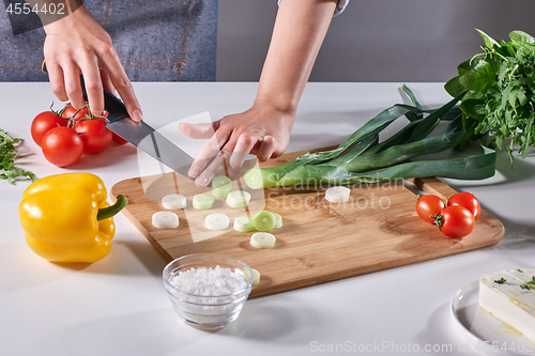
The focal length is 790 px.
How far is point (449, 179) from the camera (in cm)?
97.4
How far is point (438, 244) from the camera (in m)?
0.818
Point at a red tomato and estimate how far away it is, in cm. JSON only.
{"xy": [62, 146], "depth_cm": 93.3}
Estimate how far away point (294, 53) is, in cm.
107.9
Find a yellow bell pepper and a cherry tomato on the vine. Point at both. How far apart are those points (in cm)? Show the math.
Yellow bell pepper: pixel (69, 217), depth ~ 74.2 cm
Cherry tomato on the vine: pixel (456, 221), depth ~ 81.5 cm
Offset across the image ~ 38.4 cm
Depth offset = 81.5 - 74.2 = 7.3 cm
Distance = sqrt(offset across the image**2 + depth offset**2) = sqrt(38.4**2 + 7.3**2) = 39.1 cm
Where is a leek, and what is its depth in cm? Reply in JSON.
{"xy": [385, 152], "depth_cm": 96.6}
